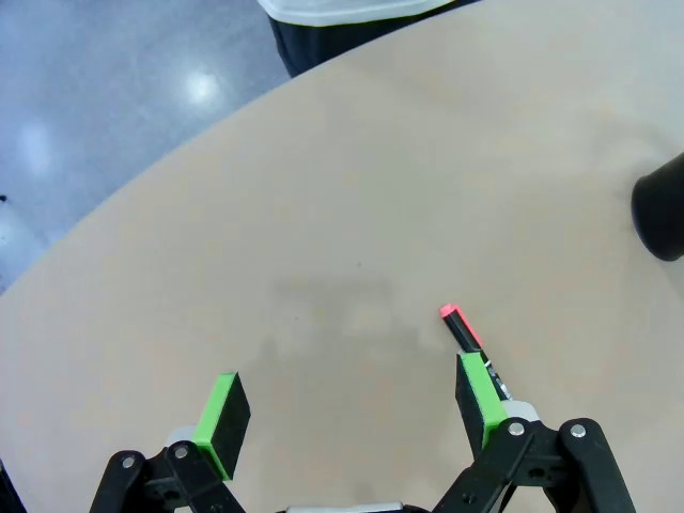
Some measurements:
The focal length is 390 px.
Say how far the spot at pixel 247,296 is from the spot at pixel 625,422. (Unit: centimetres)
31.9
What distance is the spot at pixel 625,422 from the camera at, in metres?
0.238
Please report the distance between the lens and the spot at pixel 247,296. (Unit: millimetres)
271
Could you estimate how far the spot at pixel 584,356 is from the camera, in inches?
9.9
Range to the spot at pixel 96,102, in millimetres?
1450
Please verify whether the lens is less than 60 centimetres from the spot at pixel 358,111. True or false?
True
